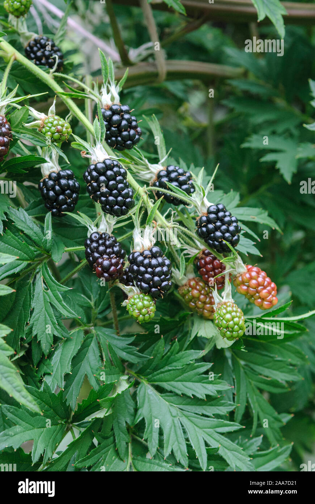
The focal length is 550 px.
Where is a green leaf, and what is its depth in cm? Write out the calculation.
Pixel: (82, 368)
Opposite edges: (72, 409), (93, 334)
Size in the image = √((93 - 72)² + (409 - 334)²) = 78 px
True size ≈ 3.5 cm
Distance = focal length · true size / size in the image = 550 · 3.5 / 78 = 24.7 cm
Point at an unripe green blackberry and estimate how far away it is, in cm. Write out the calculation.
Pixel: (229, 320)
Opposite edges: (223, 301), (236, 339)
Size in the image = √((236 - 223)² + (339 - 301)²) = 40 px
True size ≈ 1.7 cm
Distance = focal length · true size / size in the image = 550 · 1.7 / 40 = 23.4 cm
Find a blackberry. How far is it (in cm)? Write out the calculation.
Pixel: (109, 187)
Opposite edges: (95, 162), (126, 214)
Size in the image = √((126 - 95)² + (214 - 162)²) = 61 px
True size ≈ 2.4 cm
Distance = focal length · true size / size in the image = 550 · 2.4 / 61 = 21.6 cm
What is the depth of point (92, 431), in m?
0.239
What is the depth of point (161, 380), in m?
0.253
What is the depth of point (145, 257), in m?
0.219
